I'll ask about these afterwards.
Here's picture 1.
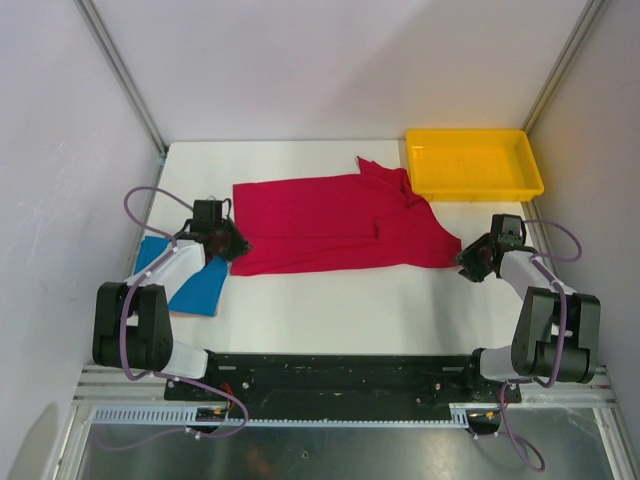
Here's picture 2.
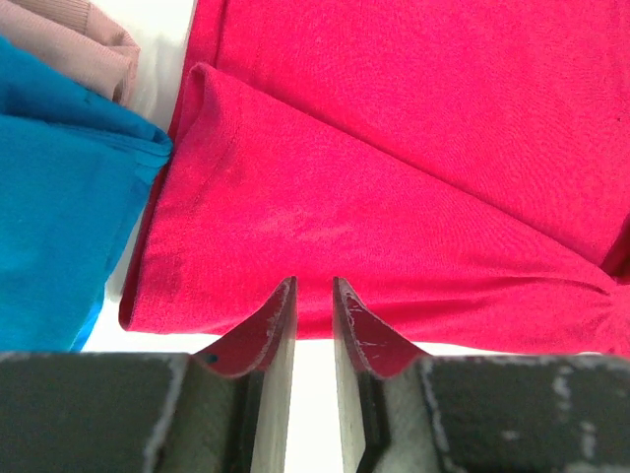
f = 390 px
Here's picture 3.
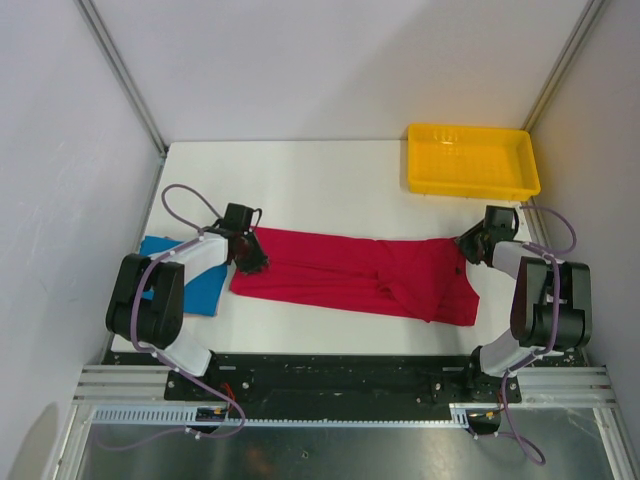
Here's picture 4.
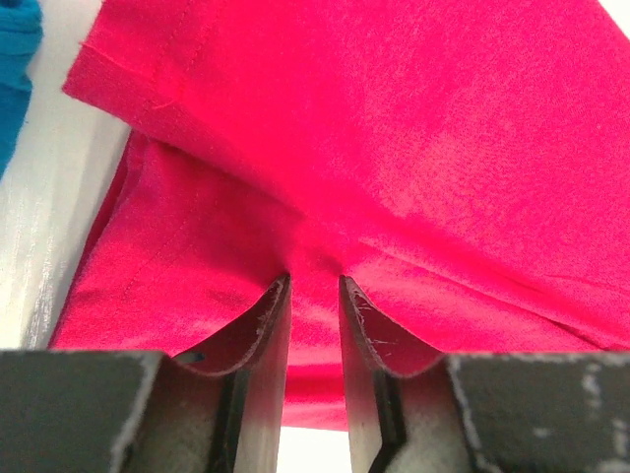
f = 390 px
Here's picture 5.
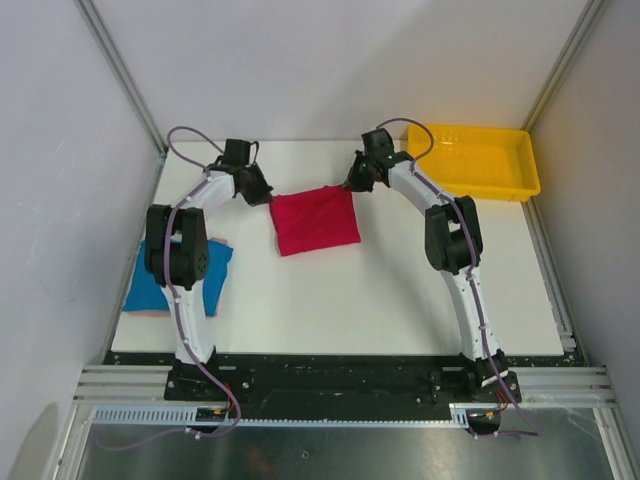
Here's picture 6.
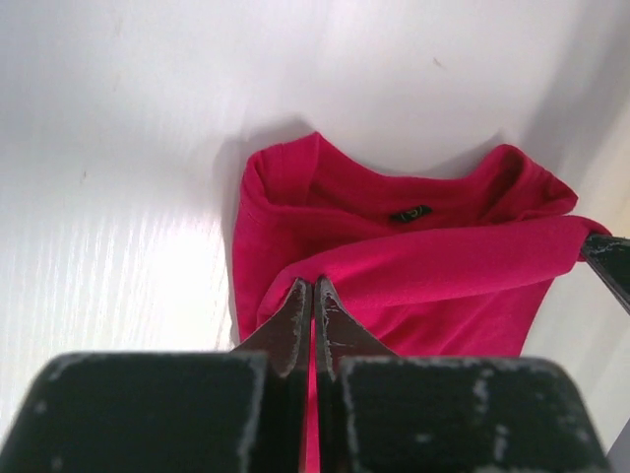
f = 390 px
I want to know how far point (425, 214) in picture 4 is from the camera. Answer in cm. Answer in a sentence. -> Relative to the camera, point (425, 214) in picture 4 sits at a depth of 14.8 centimeters.
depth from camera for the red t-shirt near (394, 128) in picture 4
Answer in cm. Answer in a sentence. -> The red t-shirt near (394, 128) in picture 4 sits 12.7 centimeters from the camera.
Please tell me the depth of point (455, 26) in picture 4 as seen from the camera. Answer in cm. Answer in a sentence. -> The photo places point (455, 26) in picture 4 at a depth of 11.4 centimeters.
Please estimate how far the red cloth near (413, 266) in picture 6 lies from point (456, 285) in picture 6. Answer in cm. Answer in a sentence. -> The red cloth near (413, 266) in picture 6 and point (456, 285) in picture 6 sit about 3.0 centimeters from each other.
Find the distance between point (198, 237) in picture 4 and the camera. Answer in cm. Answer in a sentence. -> In camera coordinates, point (198, 237) in picture 4 has a depth of 12.3 centimeters.
